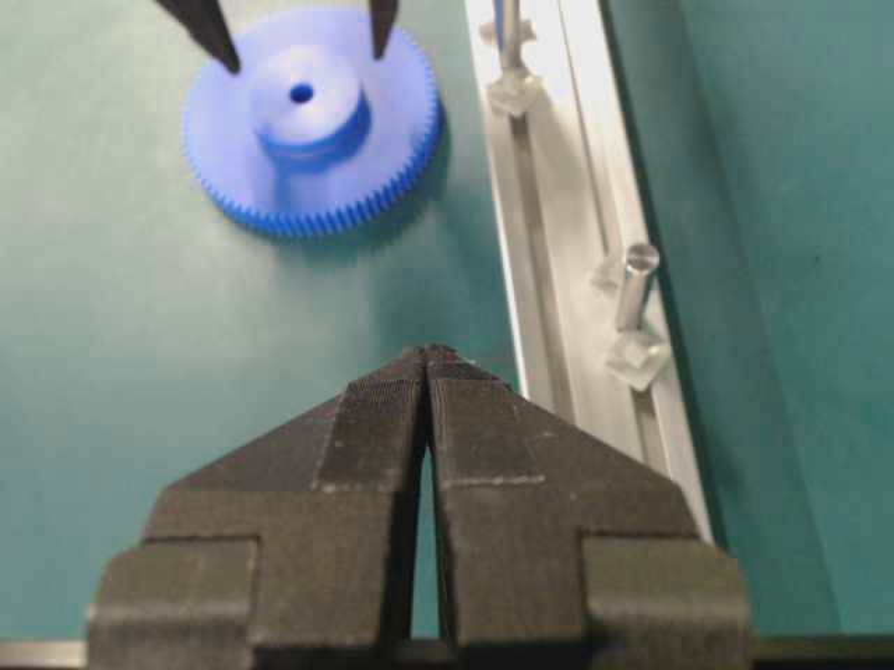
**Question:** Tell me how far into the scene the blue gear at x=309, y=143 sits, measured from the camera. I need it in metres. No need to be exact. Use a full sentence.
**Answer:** Measured from the camera, the blue gear at x=309, y=143 is 0.40 metres away.

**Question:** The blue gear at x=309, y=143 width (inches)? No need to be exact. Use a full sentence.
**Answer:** The span of the blue gear at x=309, y=143 from edge to edge is 5 inches.

